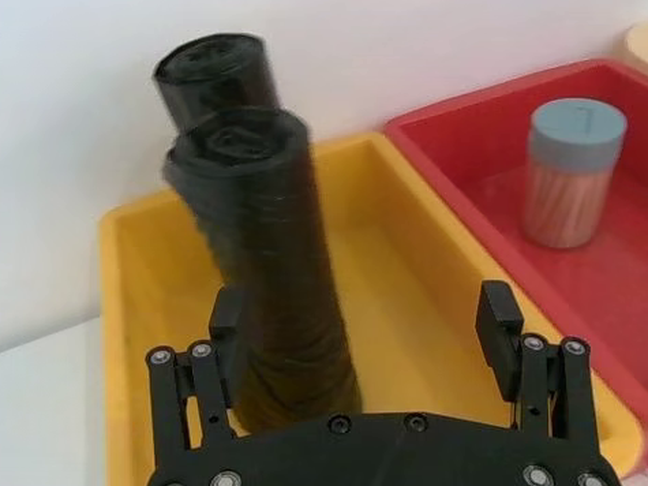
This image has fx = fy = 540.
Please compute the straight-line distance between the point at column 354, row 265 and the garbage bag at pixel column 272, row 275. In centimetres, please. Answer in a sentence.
The 3D distance between the point at column 354, row 265 and the garbage bag at pixel column 272, row 275 comes to 18.4 centimeters.
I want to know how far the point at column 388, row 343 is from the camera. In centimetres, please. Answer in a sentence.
The point at column 388, row 343 appears at a camera distance of 31.6 centimeters.
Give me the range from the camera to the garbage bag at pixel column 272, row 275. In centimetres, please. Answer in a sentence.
From the viewpoint of this photo, the garbage bag at pixel column 272, row 275 is 19.1 centimeters away.
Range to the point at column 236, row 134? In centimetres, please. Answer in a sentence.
From the lens, the point at column 236, row 134 is about 18.7 centimeters away.
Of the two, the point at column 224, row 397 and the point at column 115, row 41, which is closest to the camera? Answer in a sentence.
Looking at the point at column 224, row 397 and the point at column 115, row 41, what sits nearer the lens is the point at column 224, row 397.
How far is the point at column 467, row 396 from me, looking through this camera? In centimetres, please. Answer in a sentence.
The point at column 467, row 396 lies at roughly 28.3 centimeters from the camera.
